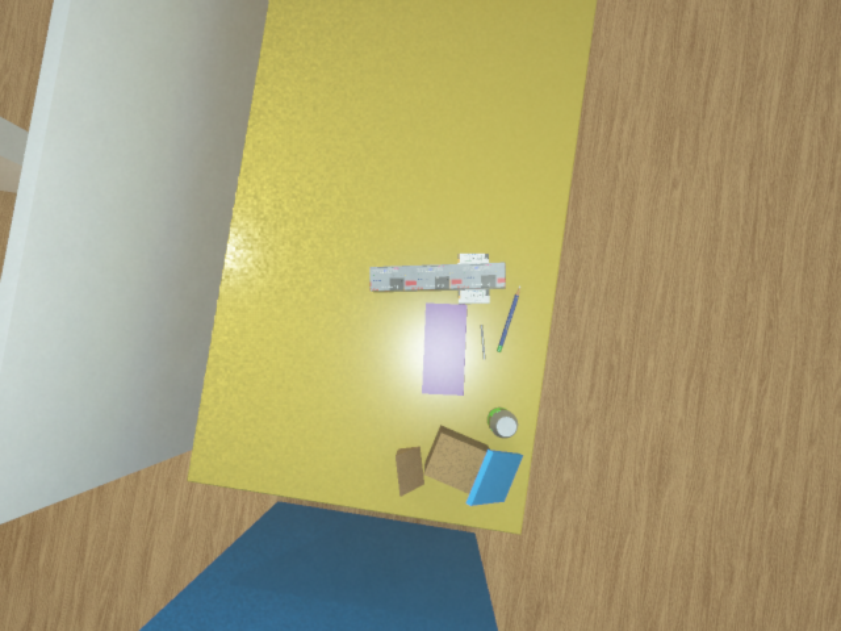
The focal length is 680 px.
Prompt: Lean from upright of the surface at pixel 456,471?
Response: 90 degrees.

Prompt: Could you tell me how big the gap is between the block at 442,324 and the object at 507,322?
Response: 5.8 centimeters.

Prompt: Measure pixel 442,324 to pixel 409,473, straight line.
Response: 25.9 centimeters.

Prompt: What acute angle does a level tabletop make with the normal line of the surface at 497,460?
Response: 24 degrees.

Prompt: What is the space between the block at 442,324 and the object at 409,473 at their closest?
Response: 9.6 centimeters.

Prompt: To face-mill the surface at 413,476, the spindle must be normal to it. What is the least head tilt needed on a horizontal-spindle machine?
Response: 24 degrees.

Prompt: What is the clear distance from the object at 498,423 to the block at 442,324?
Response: 6.1 centimeters.

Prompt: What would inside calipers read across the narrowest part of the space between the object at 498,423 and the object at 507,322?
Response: 9.2 centimeters.

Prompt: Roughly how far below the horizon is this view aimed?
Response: 86 degrees.

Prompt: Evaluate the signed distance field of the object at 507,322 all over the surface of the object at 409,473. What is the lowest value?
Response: 20.7 centimeters.

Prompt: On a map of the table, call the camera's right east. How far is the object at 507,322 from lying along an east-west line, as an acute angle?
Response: 72 degrees.

